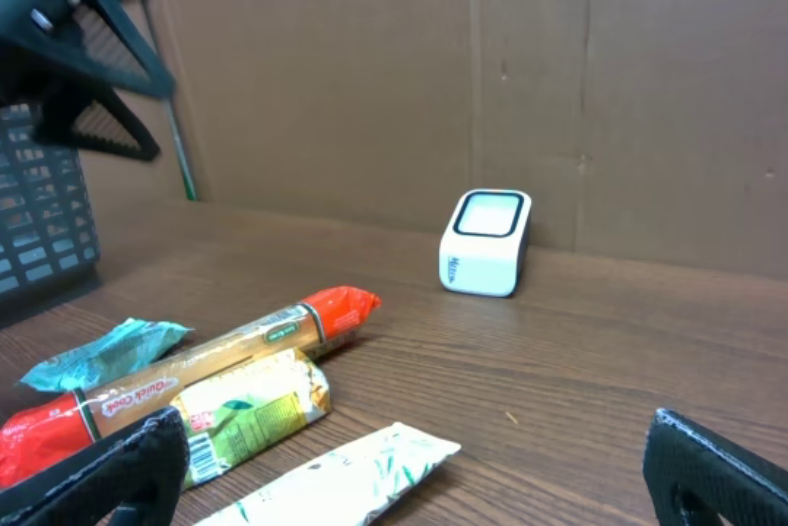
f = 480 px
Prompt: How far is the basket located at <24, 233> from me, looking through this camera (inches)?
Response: 21.5in

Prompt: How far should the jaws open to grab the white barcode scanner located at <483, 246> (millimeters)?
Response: 92mm

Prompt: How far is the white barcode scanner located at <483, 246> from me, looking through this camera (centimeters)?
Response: 52.0cm

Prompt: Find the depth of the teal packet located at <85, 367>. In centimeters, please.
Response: 40.9cm

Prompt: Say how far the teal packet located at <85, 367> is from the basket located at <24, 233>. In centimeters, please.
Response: 25.0cm

